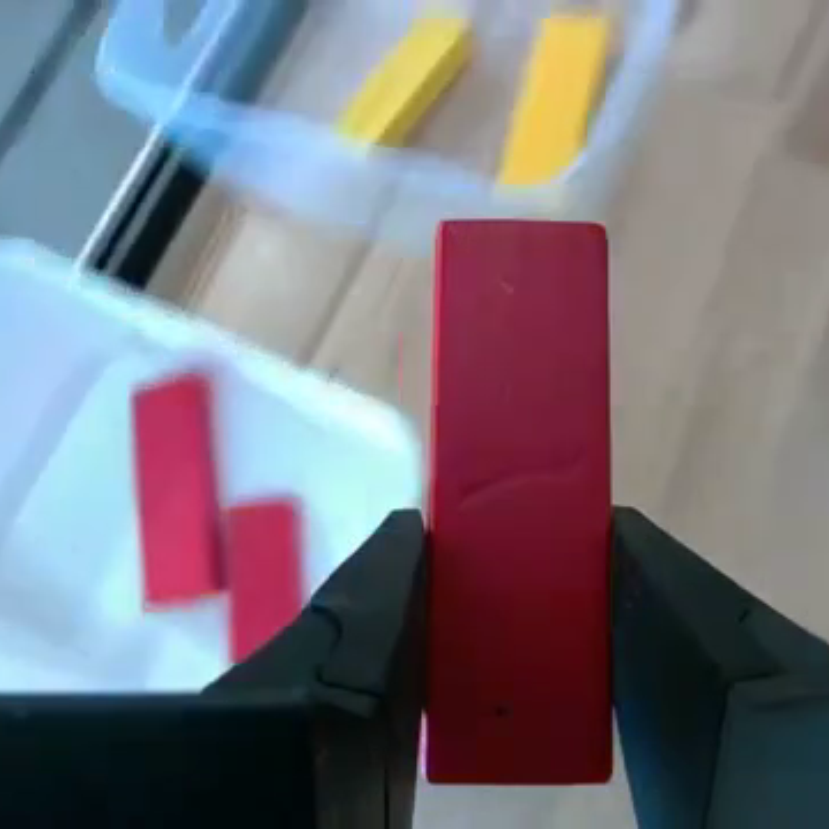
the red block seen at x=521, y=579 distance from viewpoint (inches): 4
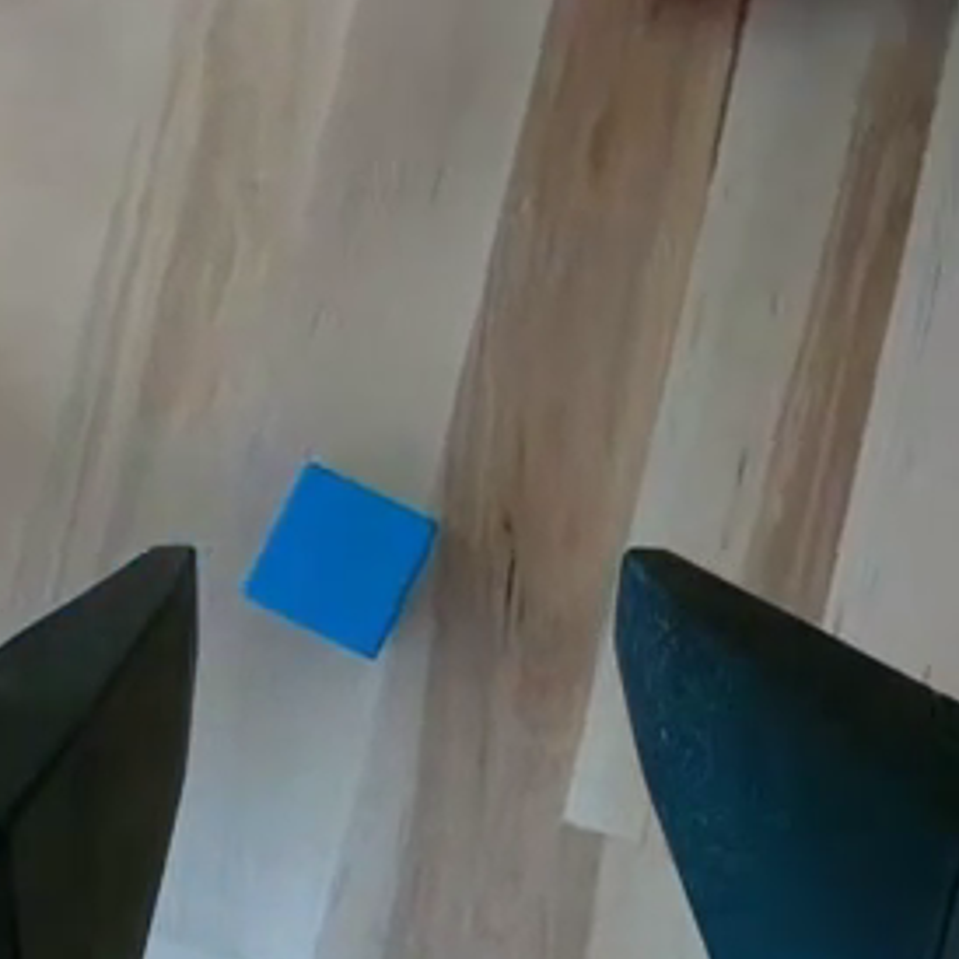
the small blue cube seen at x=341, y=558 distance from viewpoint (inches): 9
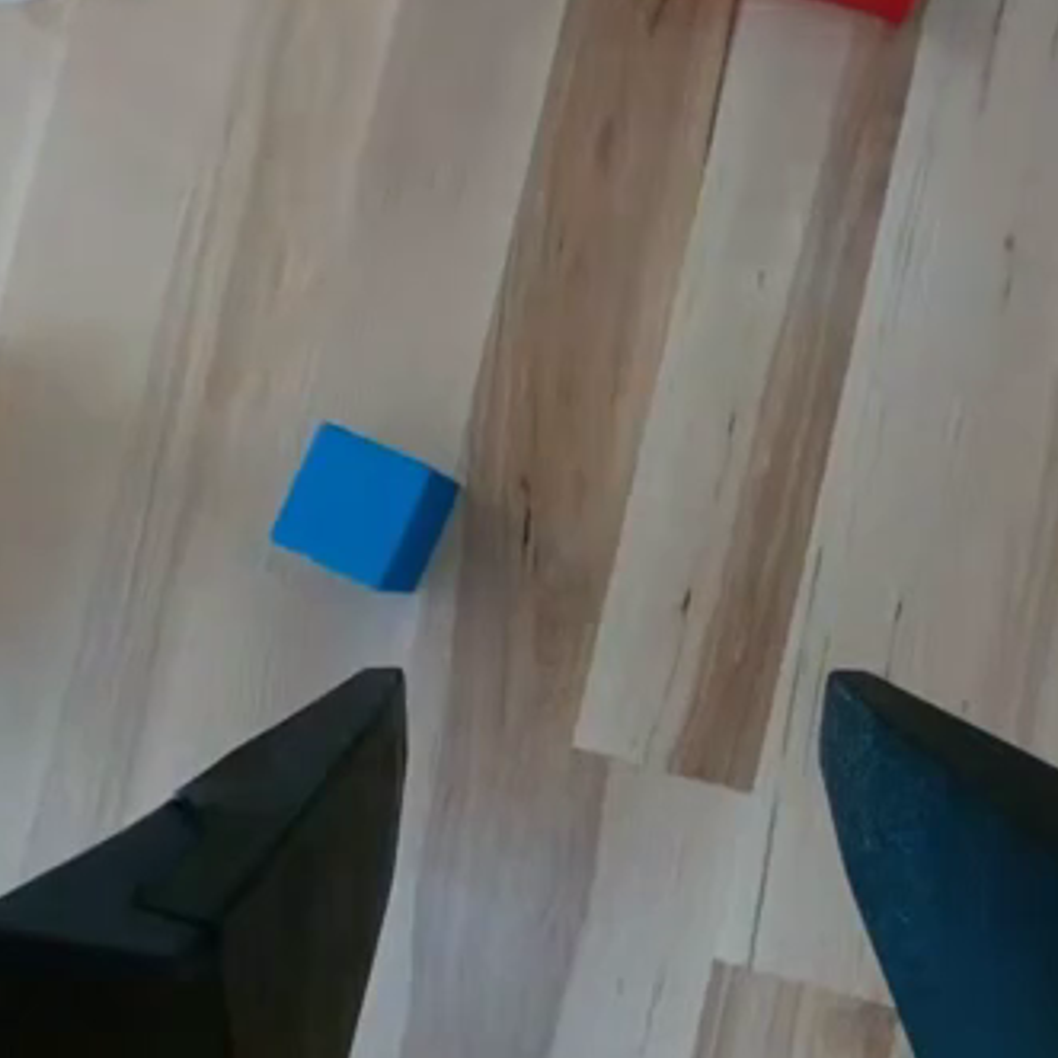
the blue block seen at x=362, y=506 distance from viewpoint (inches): 9
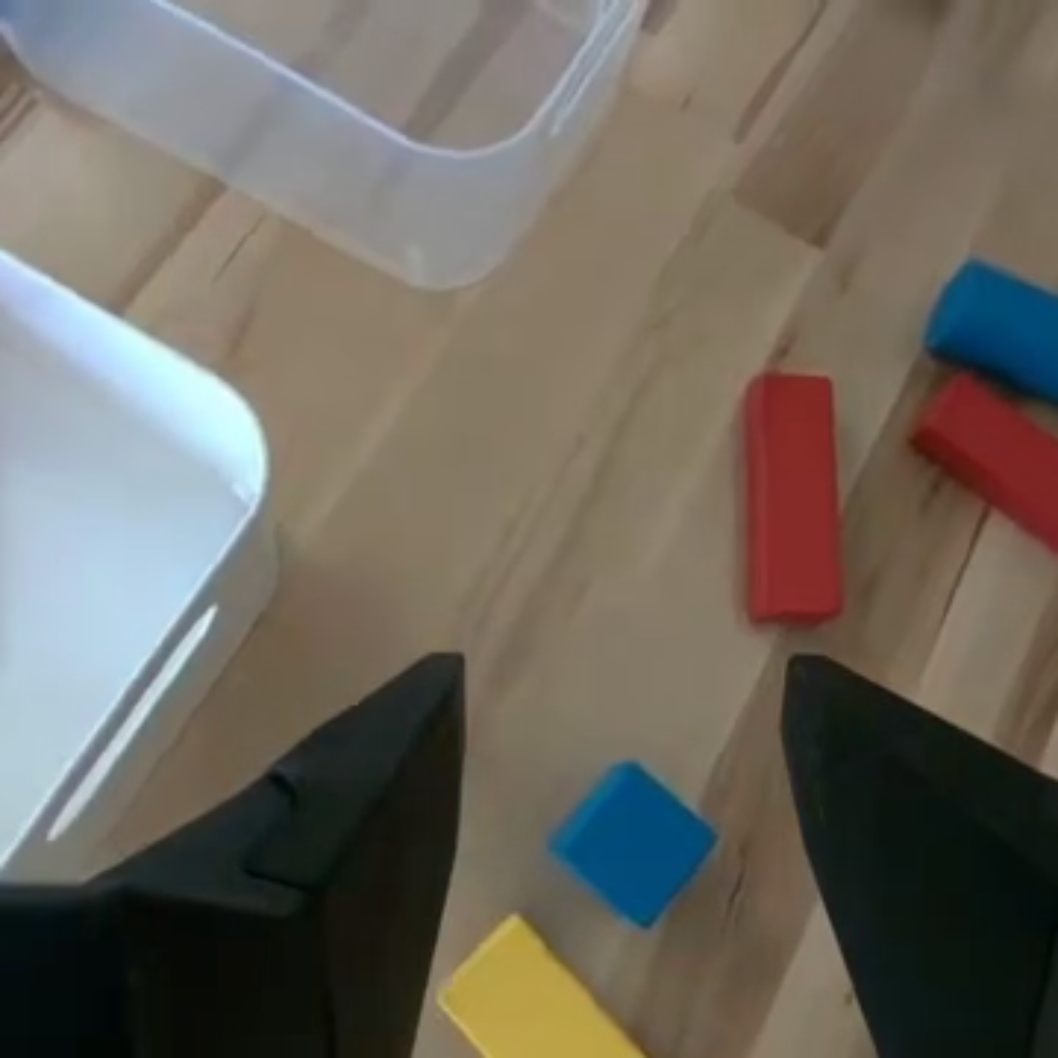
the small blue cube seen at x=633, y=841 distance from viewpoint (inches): 10
